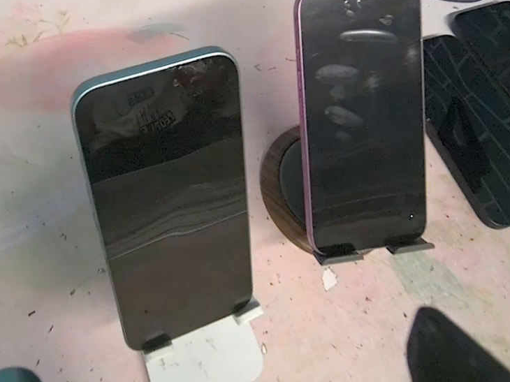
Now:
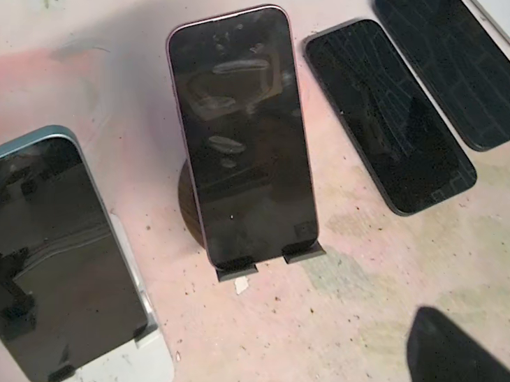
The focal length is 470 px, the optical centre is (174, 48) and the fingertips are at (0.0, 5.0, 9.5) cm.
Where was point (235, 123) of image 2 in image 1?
[356, 95]
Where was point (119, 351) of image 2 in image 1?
[210, 331]
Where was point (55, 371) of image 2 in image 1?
[151, 339]
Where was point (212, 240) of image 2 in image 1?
[318, 218]
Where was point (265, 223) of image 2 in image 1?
[375, 207]
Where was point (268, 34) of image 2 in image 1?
[399, 7]
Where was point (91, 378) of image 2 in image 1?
[174, 360]
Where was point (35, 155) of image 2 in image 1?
[201, 72]
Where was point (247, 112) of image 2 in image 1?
[369, 85]
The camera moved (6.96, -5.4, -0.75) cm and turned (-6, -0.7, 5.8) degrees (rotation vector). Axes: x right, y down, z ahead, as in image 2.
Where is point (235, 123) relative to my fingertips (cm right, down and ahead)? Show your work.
In image 1: (356, 95)
Lens distortion: small
Without the rotation = (356, 95) rotated by (6, 0.7, -5.8) degrees = (363, 27)
Disparity in x = 363 − 235 = 128 px
Pixels from centre = 363 − 174 = 189 px
Depth = (focal length × move right − pixels from centre × move ahead) / disparity = (470 × 6.96 − 189 × (-0.75)) / 128 = (3271.2 − (-141.75)) / 128 = 3412.95 / 128 = 26.7 cm
Right of the camera ≈ 3.5 cm
Down from the camera ≈ 4.0 cm
Offset = (right, down, depth) − fingertips = (3.5, 4.0, 26.7) − (0.0, 5.0, 9.5) = (3.5, -1.0, 17.2) cm
Is that point where the fingertips would close? no
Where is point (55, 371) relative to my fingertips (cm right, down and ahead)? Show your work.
In image 1: (151, 339)
Lens distortion: small
Without the rotation = (151, 339) rotated by (6, 0.7, -5.8) degrees = (183, 275)
Disparity in x = 183 − 55 = 128 px
Pixels from centre = 183 − 174 = 9 px
Depth = (focal length × move right − pixels from centre × move ahead) / disparity = (470 × 6.96 − 9 × (-0.75)) / 128 = (3271.2 − (-6.75)) / 128 = 3277.95 / 128 = 25.6 cm
Right of the camera ≈ -6.4 cm
Down from the camera ≈ 16.4 cm
Offset = (right, down, depth) − fingertips = (-6.4, 16.4, 25.6) − (0.0, 5.0, 9.5) = (-6.4, 11.4, 16.1) cm
Is that point where the fingertips would close? no
